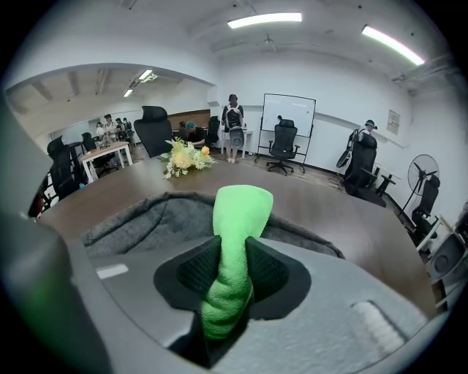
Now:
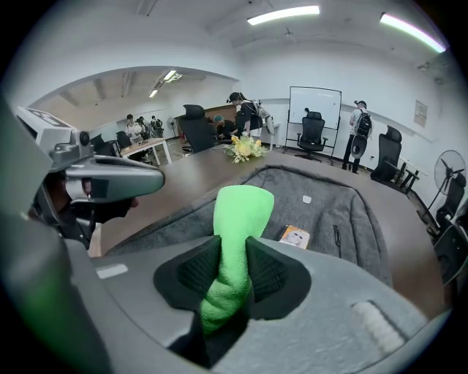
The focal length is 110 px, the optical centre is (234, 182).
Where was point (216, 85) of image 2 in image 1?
[191, 89]
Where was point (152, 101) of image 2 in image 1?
[127, 101]
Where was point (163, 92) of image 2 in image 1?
[139, 92]
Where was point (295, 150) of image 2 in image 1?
[267, 158]
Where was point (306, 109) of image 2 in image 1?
[278, 116]
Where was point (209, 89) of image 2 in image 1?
[184, 92]
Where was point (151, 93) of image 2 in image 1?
[126, 93]
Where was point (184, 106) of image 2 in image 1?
[143, 107]
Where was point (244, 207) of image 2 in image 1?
moved
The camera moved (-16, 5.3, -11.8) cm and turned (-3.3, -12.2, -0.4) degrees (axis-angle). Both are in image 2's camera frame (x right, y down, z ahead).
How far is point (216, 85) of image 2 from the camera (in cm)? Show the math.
In image 1: (191, 89)
Lens distortion: too large to triangulate
Depth by eye ~ 328.7 cm
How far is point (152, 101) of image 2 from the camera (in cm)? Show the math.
In image 1: (127, 101)
Lens distortion: too large to triangulate
Depth by eye ~ 399.1 cm
